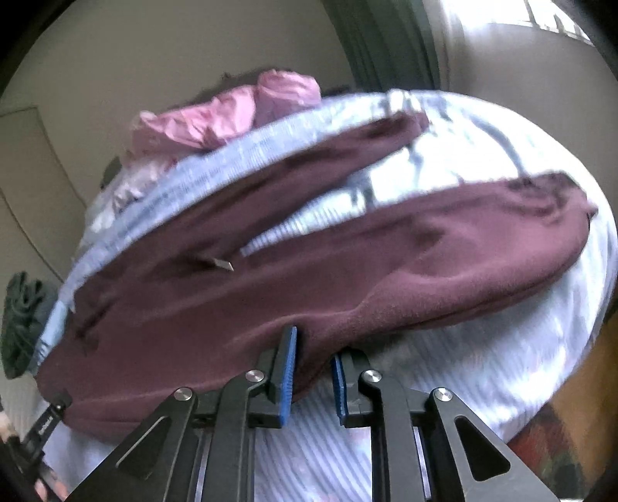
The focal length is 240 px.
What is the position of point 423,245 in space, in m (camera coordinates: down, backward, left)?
(-0.018, -0.202, -0.101)

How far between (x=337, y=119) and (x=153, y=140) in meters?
0.69

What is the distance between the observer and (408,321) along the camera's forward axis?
99 millimetres

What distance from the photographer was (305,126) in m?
0.60

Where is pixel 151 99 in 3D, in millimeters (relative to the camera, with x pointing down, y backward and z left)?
(-1466, -1338, 1423)

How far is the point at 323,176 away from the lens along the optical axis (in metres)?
0.33

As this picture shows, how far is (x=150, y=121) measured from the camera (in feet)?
2.09

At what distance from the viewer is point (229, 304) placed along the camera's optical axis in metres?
0.22

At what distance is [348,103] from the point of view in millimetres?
665

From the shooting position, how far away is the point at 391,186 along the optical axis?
27.6cm

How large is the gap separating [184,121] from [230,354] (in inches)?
33.55

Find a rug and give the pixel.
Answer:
(560, 456)

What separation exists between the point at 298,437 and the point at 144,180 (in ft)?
3.20

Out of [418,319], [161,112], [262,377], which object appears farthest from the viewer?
[161,112]

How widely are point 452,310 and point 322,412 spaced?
11.1cm

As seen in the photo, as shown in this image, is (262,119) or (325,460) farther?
(262,119)

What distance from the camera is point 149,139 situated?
664 millimetres

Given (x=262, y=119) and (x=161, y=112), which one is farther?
(x=161, y=112)
